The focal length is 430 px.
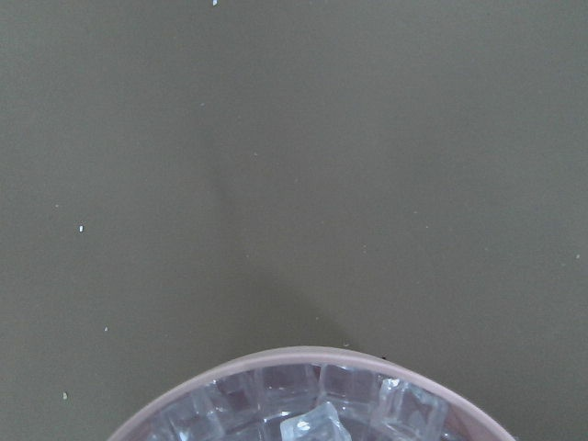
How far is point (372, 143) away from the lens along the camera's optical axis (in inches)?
9.80

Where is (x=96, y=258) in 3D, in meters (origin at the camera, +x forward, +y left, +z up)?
(0.251, 0.116, -0.021)

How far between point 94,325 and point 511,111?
274 millimetres

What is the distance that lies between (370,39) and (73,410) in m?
0.278

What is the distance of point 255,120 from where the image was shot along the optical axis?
0.250 m

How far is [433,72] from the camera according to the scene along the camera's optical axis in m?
0.249

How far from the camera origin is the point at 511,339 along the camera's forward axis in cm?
24.6

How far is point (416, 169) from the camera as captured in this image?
0.815ft

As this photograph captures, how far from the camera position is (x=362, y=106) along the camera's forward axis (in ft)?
0.818

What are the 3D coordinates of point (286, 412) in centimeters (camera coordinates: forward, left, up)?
(18.1, 0.4, -8.0)

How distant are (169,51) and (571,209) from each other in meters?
0.252

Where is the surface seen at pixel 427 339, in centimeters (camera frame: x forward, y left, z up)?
(24.7, -7.7, -6.7)

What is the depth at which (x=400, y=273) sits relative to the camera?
24.8cm

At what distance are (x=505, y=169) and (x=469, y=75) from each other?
0.058 m

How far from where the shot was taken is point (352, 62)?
0.250 metres

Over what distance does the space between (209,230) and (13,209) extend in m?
0.117

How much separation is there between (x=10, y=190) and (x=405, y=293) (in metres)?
0.240

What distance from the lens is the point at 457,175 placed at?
0.248 m
